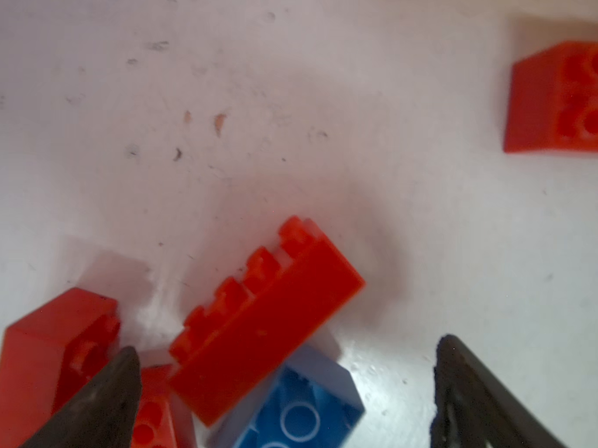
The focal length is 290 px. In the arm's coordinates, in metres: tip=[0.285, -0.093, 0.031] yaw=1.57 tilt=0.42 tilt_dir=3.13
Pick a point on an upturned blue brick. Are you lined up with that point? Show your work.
Upturned blue brick: pixel (294, 422)
Where the gripper would land: (259, 369)
Gap right in the picture ≈ 0.012 m
Gap up in the picture ≈ -0.022 m
Picture right, in the arm's axes = (cos(yaw), sin(yaw)) = (cos(1.57), sin(1.57)) = (0.001, 1.000)
Picture up, in the arm's axes = (-sin(yaw), cos(yaw)) = (-1.000, 0.001)
Move = gap right × picture right + gap up × picture up = 0.012 × (0.001, 1.000) + (-0.022) × (-1.000, 0.001) = (0.022, 0.012) m
New position = tip + move = (0.285, -0.093) + (0.022, 0.012) = (0.307, -0.081) m
Distance to move = √(0.022² + 0.012²) = 0.025 m
Lined up (within 0.02 m)? 0.025 ≥ 0.02, so no
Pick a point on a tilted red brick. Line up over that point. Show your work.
Tilted red brick: pixel (267, 318)
Where the gripper would land: (259, 369)
Gap right in the picture ≈ 0.002 m
Gap up in the picture ≈ 0.017 m
Picture right, in the arm's axes = (cos(yaw), sin(yaw)) = (cos(1.57), sin(1.57)) = (0.001, 1.000)
Picture up, in the arm's axes = (-sin(yaw), cos(yaw)) = (-1.000, 0.001)
Move = gap right × picture right + gap up × picture up = 0.002 × (0.001, 1.000) + 0.017 × (-1.000, 0.001) = (-0.017, 0.002) m
New position = tip + move = (0.285, -0.093) + (-0.017, 0.002) = (0.268, -0.091) m
Distance to move = √((-0.017)² + 0.002²) = 0.017 m
Lined up before the move (within 0.02 m)? 0.017 < 0.02, so yes
